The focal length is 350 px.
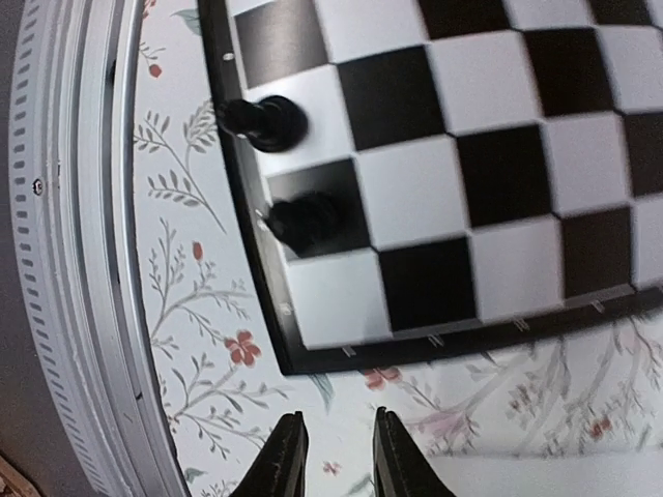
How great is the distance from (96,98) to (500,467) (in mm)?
281

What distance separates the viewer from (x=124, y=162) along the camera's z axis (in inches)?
5.86

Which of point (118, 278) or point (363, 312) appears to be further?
point (118, 278)

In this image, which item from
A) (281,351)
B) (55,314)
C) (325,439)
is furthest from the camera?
(55,314)

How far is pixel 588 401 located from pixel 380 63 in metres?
0.170

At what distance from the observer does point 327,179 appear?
11.4 centimetres

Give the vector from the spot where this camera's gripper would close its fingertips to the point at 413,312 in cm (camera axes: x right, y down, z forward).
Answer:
(2.6, -3.0, 2.4)

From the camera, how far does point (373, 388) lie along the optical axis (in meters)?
0.145

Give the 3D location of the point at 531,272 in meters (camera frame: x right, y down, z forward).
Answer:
(0.067, 0.009, 0.106)

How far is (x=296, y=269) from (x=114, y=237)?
0.109 metres

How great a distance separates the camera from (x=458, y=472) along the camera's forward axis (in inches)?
5.75

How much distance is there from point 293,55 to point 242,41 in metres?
0.021

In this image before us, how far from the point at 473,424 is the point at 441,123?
129mm

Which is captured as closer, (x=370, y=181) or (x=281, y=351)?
(x=370, y=181)

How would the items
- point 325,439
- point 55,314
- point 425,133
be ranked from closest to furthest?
point 425,133 < point 325,439 < point 55,314

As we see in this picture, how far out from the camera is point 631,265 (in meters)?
0.097

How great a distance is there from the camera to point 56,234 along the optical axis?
0.167 m

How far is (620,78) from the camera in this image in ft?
0.277

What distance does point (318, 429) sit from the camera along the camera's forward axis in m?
0.156

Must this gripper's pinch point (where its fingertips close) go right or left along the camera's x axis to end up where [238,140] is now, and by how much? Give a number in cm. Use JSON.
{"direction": "left", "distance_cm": 3.4}

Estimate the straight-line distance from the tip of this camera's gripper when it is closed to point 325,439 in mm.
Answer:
77

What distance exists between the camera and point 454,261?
0.111 m

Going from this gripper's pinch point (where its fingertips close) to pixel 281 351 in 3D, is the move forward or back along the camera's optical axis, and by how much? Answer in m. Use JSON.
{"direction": "forward", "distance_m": 0.039}

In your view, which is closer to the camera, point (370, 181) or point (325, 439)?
point (370, 181)

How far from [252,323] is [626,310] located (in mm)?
155

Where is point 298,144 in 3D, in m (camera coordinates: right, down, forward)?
(-0.011, -0.034, 0.113)

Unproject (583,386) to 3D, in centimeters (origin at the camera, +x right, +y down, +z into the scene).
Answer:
(11.5, 6.5, 12.5)
